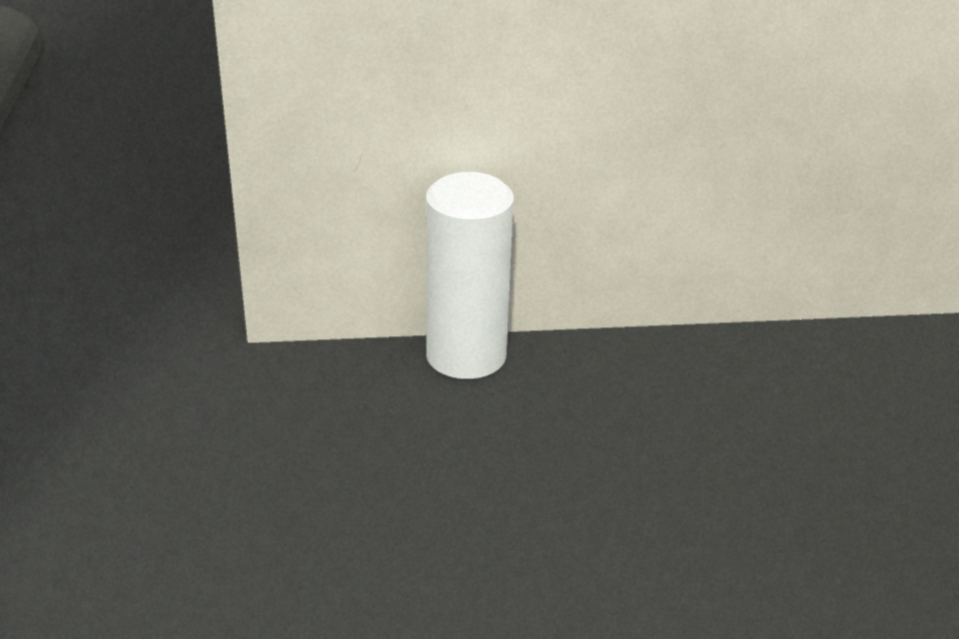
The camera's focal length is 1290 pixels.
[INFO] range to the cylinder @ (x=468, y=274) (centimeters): 26.8
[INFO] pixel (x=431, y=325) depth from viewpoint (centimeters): 28.1
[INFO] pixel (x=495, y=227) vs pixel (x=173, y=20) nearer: pixel (x=495, y=227)
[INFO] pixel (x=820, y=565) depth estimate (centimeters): 24.3
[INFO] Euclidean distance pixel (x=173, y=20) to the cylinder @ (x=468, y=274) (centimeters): 22.2
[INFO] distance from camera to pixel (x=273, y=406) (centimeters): 27.7
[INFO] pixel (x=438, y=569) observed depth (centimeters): 24.0
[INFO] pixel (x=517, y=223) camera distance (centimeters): 28.4
